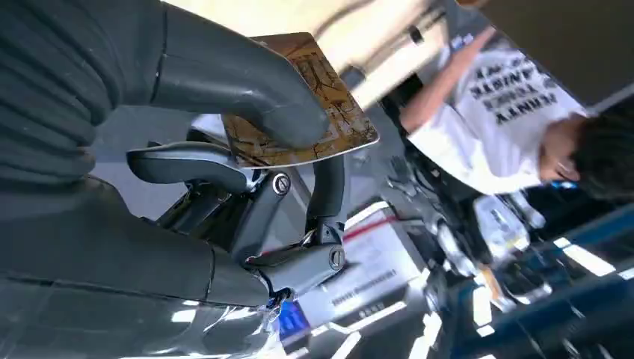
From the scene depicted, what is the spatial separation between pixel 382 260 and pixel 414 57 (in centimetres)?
302.2

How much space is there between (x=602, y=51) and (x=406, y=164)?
1785mm

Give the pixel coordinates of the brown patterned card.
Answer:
(347, 125)

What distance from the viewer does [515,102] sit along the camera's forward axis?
2.770 ft

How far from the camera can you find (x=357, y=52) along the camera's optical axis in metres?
0.478

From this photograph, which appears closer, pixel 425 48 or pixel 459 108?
pixel 425 48

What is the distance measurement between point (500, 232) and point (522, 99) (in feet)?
4.040

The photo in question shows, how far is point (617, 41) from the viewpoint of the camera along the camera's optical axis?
0.890ft

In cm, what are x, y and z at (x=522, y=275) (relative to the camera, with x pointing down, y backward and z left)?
(56.0, -191.2, -122.0)

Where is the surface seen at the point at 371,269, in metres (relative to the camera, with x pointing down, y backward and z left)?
(0.917, -3.377, -0.567)

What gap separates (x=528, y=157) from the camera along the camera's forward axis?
83.2cm

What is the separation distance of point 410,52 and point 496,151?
46.3cm

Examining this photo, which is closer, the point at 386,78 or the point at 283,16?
the point at 283,16

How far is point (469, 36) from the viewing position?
600 mm

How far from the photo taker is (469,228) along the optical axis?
1909 millimetres

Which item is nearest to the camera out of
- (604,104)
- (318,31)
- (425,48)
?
(604,104)

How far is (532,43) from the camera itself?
0.308 m

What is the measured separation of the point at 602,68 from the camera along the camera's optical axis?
0.271 metres
